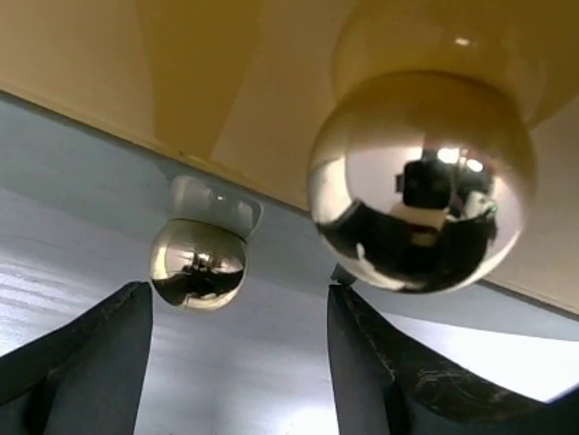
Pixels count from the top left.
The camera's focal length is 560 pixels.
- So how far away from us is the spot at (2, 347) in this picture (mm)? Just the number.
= 158
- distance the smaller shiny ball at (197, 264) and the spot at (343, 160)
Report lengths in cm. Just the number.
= 6.6
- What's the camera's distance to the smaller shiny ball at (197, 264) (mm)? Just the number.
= 121
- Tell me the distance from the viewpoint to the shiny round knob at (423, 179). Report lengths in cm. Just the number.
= 5.8
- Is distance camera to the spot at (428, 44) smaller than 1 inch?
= no
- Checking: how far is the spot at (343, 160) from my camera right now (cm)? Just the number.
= 6.3
